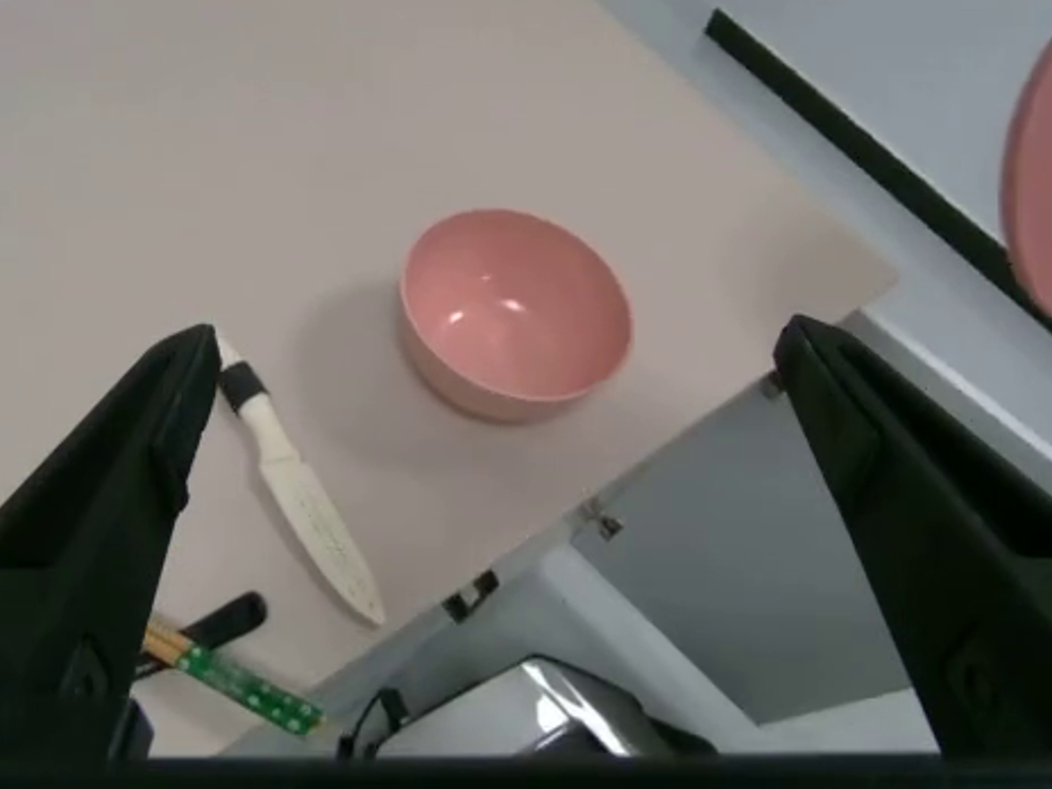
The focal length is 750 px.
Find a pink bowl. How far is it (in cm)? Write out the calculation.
Location: (515, 309)
Edges: (404, 316), (629, 316)
Span in the image = 629 - 404 = 225 px
True span ≈ 14.3 cm
Distance = focal length · true span / span in the image = 750 · 14.3 / 225 = 47.7 cm
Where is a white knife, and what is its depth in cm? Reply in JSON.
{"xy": [300, 493], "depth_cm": 42.5}
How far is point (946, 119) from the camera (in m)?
1.07
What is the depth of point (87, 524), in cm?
8.5
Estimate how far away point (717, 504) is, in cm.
94.3
